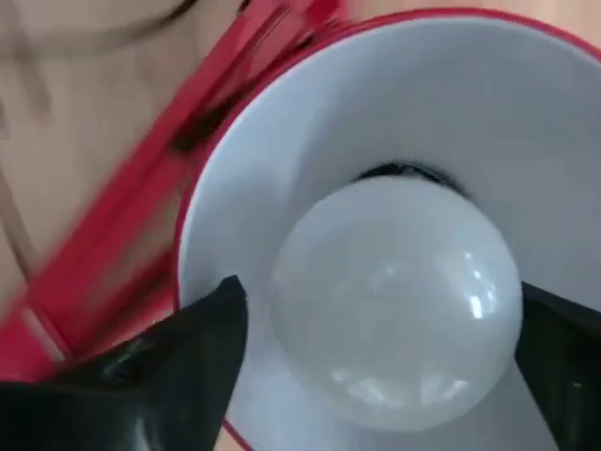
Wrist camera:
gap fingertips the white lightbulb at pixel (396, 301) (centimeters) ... 2.4
